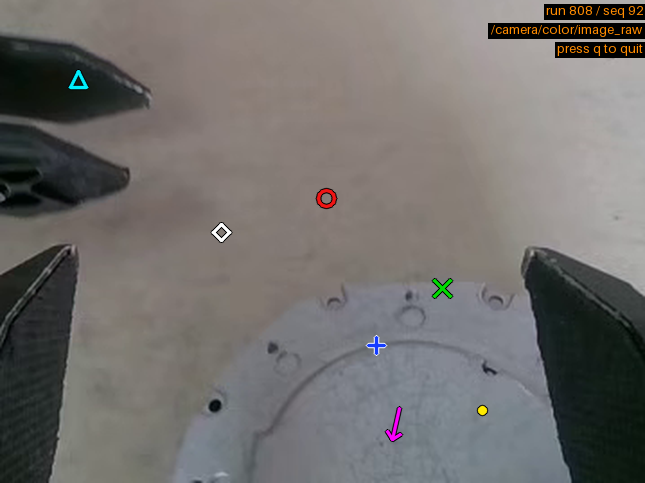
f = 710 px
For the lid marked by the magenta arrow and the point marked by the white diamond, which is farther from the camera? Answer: point marked by the white diamond
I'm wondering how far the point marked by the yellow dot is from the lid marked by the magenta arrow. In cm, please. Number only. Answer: 1.6
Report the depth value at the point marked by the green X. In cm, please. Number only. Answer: 14.3
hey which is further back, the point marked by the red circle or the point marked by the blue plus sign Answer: point marked by the red circle
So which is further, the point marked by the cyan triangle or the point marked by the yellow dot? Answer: point marked by the cyan triangle
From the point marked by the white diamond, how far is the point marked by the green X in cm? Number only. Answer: 7.5
